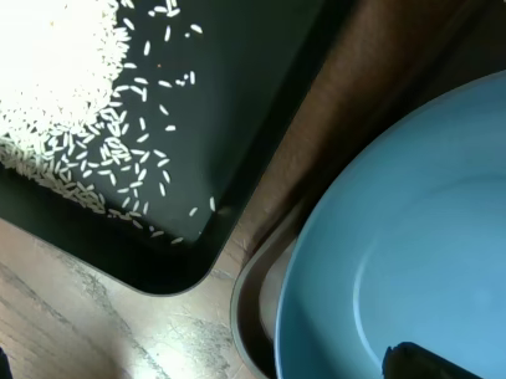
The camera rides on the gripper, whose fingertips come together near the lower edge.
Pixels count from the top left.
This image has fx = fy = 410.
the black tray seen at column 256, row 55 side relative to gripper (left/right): right
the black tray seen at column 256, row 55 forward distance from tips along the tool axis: 12.9cm
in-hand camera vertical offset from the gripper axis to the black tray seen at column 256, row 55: up 6.1cm
